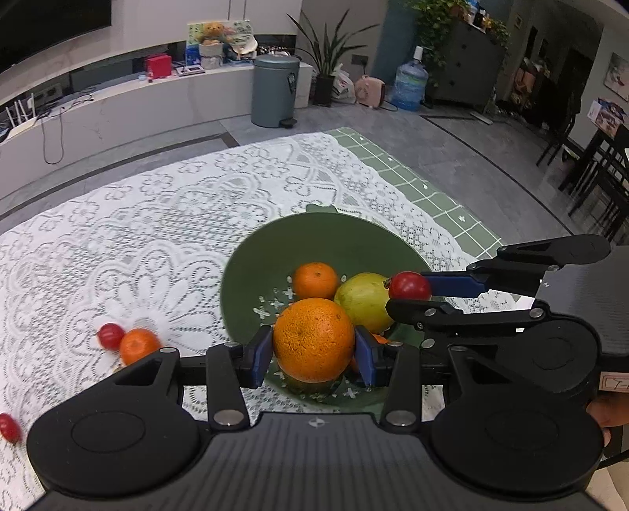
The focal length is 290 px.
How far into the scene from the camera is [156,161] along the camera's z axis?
1.20 meters

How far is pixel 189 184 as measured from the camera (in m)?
0.44

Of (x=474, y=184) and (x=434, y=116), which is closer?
(x=474, y=184)

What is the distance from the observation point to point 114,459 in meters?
0.04

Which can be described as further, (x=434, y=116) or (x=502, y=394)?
(x=434, y=116)

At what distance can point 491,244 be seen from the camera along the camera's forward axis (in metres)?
0.45

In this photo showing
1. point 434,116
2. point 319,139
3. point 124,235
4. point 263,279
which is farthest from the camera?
point 434,116

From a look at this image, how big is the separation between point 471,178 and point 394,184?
131.9 cm

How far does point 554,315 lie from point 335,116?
76.63 inches

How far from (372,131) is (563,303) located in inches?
71.66

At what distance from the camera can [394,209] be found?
1.536 ft

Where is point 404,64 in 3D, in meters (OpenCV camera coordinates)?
(0.738, -1.653, 1.956)

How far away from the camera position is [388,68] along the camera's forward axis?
2.12 m

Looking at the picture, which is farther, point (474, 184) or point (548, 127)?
point (548, 127)

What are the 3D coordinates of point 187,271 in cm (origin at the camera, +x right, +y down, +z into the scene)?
(-15.5, 1.0, 33.1)

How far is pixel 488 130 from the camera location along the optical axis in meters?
2.36

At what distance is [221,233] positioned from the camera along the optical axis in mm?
379

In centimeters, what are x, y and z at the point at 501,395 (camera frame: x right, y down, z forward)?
(4.9, 3.5, 6.0)

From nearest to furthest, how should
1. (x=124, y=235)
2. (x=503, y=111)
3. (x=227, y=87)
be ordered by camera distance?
(x=124, y=235) → (x=227, y=87) → (x=503, y=111)

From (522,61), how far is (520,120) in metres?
1.03

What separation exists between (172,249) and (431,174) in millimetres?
1441

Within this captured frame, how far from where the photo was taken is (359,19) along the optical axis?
163.0 centimetres

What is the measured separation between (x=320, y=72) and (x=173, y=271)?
1936 millimetres
